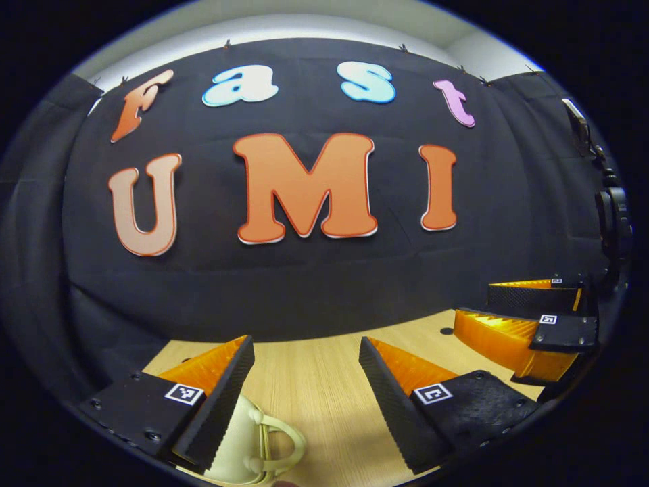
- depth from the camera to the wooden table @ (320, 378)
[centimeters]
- 50.4 centimeters
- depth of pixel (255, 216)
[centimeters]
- 54.5 centimeters
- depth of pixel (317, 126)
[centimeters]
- 53.8 centimeters
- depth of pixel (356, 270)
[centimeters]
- 66.5 centimeters
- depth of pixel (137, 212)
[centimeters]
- 46.5 centimeters
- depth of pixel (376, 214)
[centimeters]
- 62.7 centimeters
